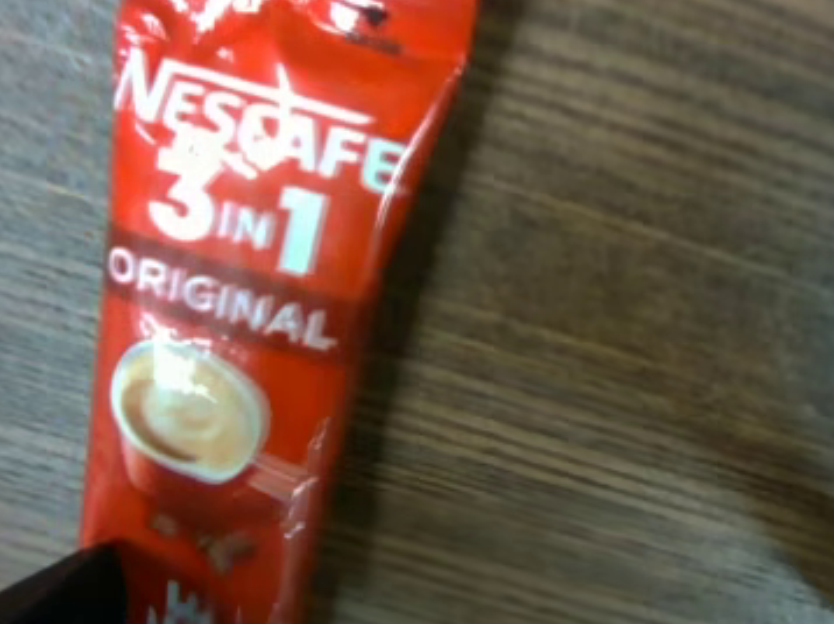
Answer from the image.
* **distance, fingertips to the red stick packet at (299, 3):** 3in.
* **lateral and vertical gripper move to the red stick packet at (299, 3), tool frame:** Left: 1in, then up: 3in.
